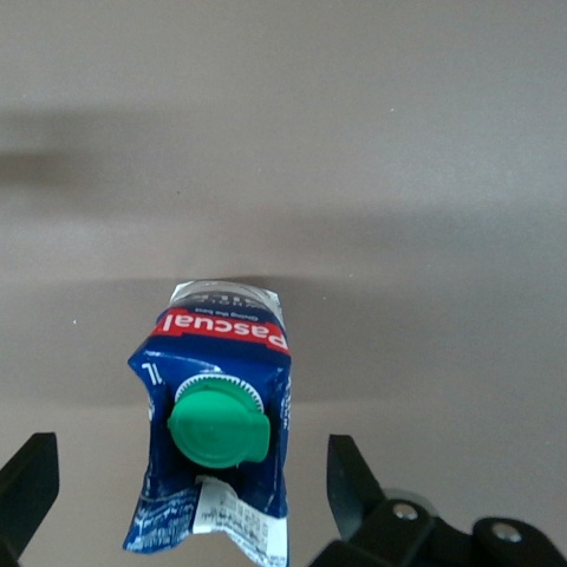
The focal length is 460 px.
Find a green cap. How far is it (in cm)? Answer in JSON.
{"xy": [219, 425], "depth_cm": 15.6}
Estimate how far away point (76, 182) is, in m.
0.329
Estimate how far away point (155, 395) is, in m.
0.162
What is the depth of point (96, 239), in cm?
33.6
